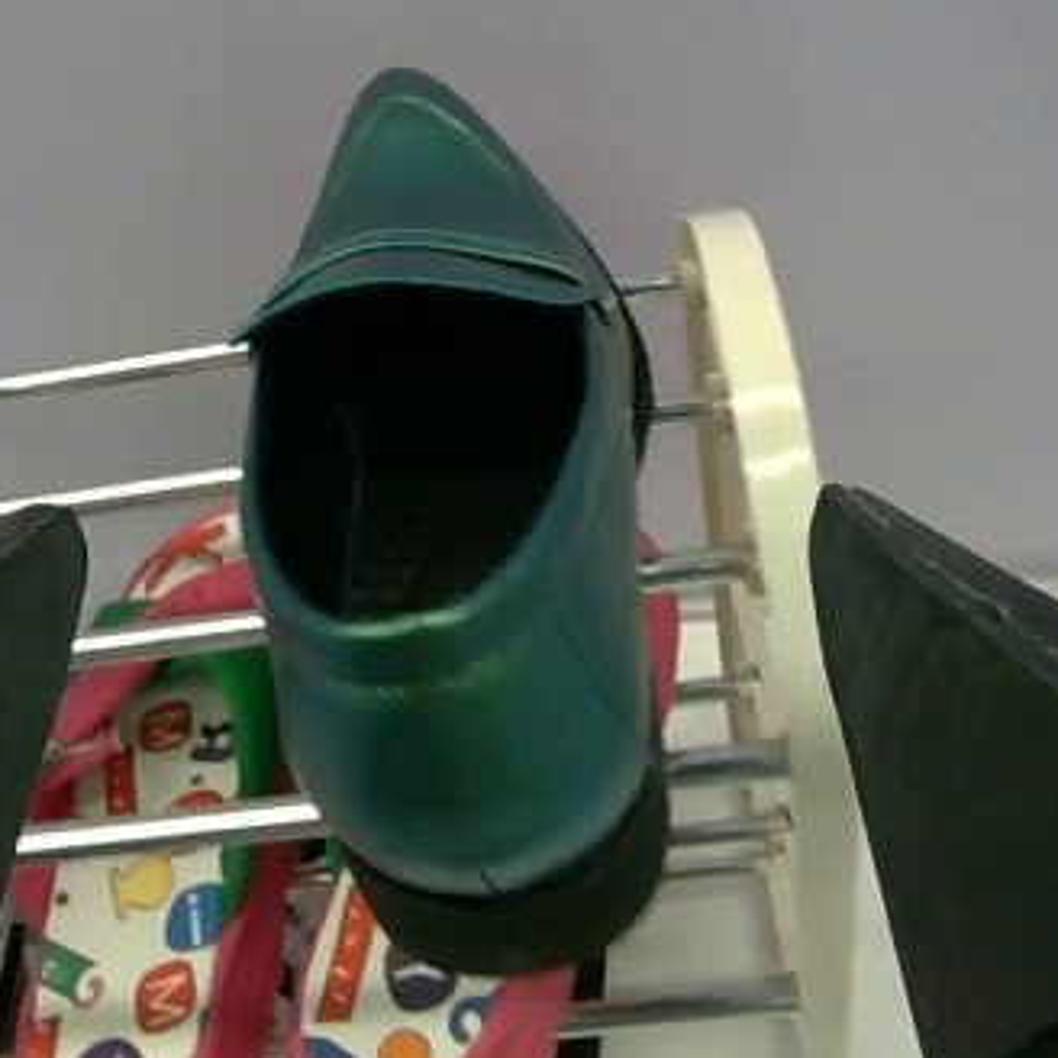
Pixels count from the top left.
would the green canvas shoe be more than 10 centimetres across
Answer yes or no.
No

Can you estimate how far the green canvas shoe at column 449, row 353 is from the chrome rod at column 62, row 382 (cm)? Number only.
21.1

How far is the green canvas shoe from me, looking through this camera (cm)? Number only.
31.9

